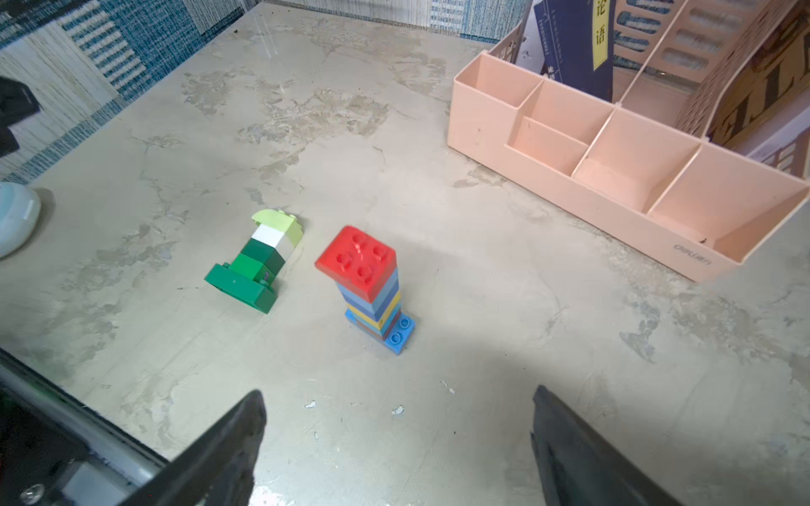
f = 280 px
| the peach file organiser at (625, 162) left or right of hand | Right |
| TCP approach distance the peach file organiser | 269mm |
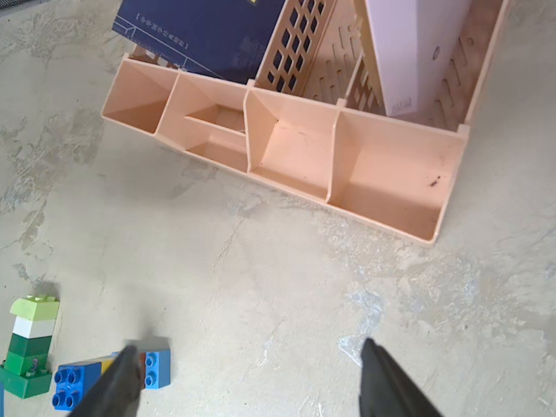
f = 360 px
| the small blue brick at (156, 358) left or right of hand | Left |
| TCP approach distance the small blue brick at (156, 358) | 178mm |
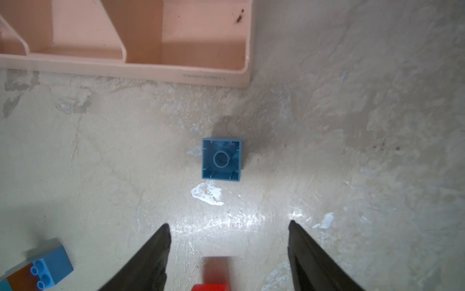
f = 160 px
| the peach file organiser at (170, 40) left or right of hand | Left |
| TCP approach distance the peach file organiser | 101mm |
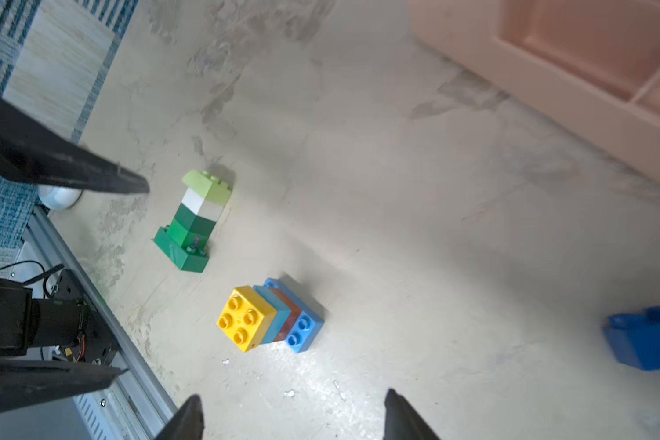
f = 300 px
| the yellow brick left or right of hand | Left |
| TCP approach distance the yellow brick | 110mm |
